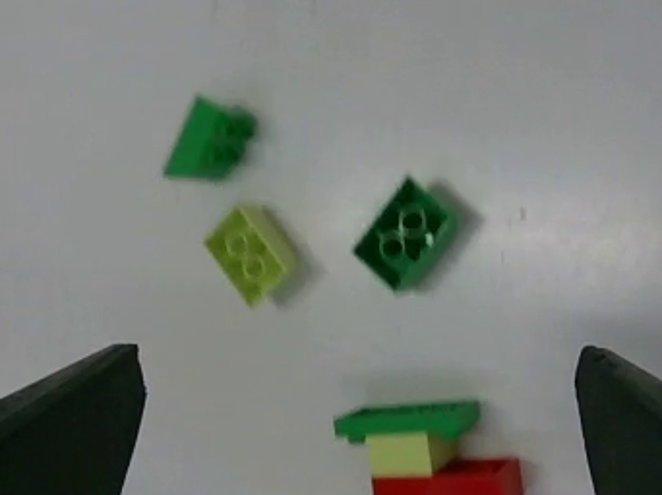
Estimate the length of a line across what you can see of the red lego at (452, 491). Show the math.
Physical span: about 6.7 cm
Edge pixels: (374, 491), (521, 491)
Span in pixels = 521 - 374 = 147 px
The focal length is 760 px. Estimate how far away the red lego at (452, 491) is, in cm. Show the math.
Distance from the camera = focal length * physical span / span in pixels = 760 * 6.7 / 147 = 34.6 cm
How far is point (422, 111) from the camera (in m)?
0.37
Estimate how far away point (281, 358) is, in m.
0.41
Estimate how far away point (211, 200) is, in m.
0.43
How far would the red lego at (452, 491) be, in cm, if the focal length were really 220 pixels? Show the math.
Distance from the camera = focal length * physical span / span in pixels = 220 * 6.7 / 147 = 10.0 cm
